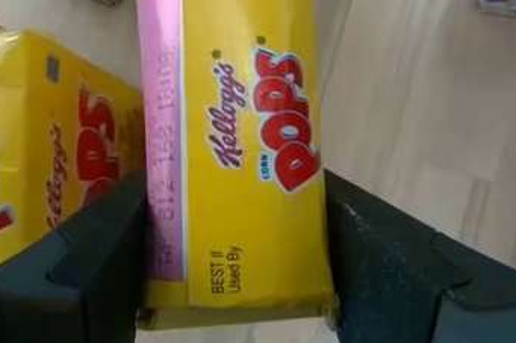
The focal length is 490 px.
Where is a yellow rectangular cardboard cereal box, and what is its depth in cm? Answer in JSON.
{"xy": [236, 194], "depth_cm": 8.3}
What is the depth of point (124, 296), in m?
0.077
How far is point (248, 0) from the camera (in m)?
0.088
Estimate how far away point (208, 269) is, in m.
0.081
